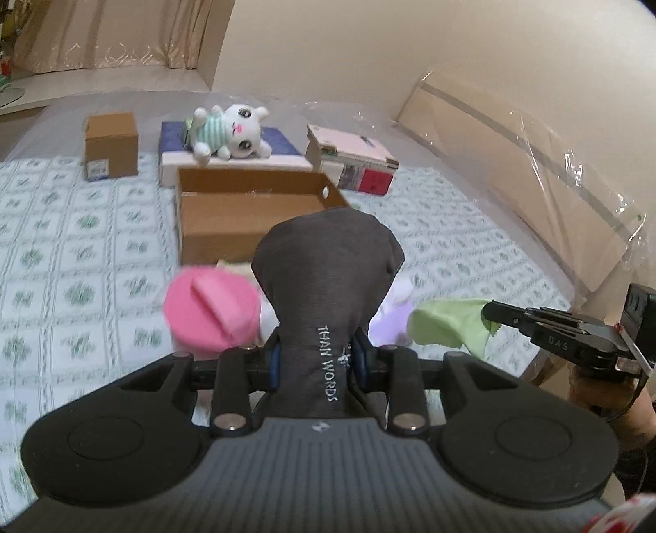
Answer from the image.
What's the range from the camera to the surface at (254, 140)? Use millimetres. Around 624 mm
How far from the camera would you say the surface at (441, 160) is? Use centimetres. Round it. Around 149 cm
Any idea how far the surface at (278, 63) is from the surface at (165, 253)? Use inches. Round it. Around 50 in
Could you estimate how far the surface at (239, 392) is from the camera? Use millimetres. Around 73 mm
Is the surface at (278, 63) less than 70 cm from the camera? No
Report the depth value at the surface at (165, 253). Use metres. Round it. Around 0.45 m
